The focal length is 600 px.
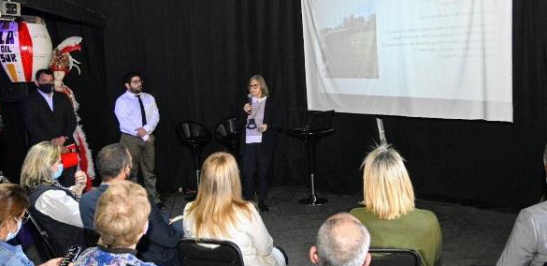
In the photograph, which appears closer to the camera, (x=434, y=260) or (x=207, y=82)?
(x=434, y=260)

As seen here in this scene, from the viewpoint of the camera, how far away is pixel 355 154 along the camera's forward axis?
711 centimetres

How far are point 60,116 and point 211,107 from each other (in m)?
2.15

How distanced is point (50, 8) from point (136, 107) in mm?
1771

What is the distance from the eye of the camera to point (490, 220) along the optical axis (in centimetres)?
546

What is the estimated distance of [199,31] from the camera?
748 centimetres

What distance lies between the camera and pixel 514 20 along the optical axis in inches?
206

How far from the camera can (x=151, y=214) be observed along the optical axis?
3.04 m

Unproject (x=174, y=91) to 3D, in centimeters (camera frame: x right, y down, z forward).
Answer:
(-125, -53, 756)

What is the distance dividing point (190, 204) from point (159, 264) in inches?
18.4

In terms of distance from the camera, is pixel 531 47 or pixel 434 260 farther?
pixel 531 47

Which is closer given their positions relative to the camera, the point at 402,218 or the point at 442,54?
the point at 402,218

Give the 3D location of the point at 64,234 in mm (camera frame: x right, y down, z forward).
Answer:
(-1175, 569, 3384)

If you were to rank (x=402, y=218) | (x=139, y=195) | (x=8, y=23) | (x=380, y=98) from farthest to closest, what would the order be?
1. (x=380, y=98)
2. (x=8, y=23)
3. (x=402, y=218)
4. (x=139, y=195)

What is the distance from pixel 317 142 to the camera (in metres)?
6.63

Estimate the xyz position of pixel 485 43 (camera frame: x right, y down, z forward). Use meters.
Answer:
(1.87, -0.78, 5.18)

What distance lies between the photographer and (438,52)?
18.3ft

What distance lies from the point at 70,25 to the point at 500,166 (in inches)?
195

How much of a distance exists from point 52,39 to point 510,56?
476cm

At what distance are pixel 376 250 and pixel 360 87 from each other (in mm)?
4215

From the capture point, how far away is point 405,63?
590 cm

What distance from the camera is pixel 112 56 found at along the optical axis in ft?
24.4

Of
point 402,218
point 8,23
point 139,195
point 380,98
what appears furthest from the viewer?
point 380,98
